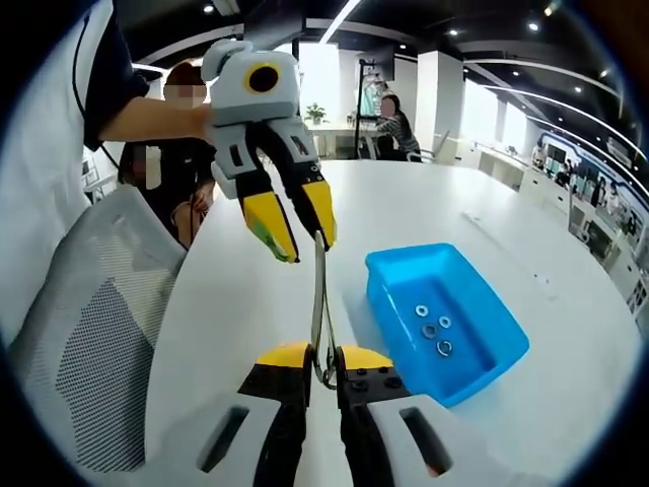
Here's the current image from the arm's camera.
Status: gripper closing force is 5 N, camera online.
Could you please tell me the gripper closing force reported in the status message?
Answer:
5 N
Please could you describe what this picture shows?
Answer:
A gripper holds a slim metal tool over a white table with a blue tray of small rings, while another gripper reaches in from above and people sit in the office behind.
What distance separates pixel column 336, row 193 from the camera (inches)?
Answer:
19.4 inches
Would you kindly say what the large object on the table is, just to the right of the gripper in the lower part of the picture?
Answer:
It is a blue plastic tray.
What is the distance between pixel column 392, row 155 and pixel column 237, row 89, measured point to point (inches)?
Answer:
92.5 inches
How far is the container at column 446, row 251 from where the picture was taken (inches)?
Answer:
9.5 inches
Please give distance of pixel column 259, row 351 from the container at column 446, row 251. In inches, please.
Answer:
9.6 inches
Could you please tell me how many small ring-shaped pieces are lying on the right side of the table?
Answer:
Four rings
